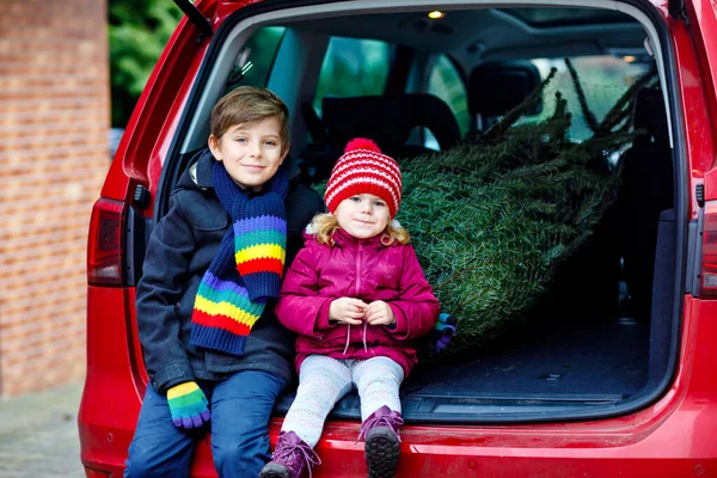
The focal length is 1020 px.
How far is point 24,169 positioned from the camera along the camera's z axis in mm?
5457

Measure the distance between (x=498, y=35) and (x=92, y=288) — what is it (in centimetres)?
320

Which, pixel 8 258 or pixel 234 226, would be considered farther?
pixel 8 258

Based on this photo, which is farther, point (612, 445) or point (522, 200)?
point (522, 200)

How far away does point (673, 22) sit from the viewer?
2.60 metres

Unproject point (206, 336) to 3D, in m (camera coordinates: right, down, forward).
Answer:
(-0.42, 0.27, 2.78)

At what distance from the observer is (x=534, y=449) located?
7.77ft

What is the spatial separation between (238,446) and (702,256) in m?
1.22

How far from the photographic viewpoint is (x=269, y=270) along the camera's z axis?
2812 millimetres

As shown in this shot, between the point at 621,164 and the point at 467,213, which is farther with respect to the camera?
the point at 621,164

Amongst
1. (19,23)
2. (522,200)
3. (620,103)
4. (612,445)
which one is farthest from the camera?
(19,23)

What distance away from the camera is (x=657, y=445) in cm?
231

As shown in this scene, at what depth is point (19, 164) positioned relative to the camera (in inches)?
213

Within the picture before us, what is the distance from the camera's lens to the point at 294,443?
98.0 inches

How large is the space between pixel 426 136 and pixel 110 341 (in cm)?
220

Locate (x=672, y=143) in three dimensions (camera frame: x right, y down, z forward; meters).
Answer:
(0.78, -0.24, 2.52)

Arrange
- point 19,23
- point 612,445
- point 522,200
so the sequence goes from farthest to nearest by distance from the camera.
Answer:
point 19,23, point 522,200, point 612,445

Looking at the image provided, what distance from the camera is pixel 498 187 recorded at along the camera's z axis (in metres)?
3.45

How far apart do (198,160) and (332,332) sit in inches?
24.9

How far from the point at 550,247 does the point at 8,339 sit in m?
3.32

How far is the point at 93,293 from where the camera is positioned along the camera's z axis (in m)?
2.92

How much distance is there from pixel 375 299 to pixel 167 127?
2.73ft

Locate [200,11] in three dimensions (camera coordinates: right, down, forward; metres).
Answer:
(-0.48, -0.69, 3.06)
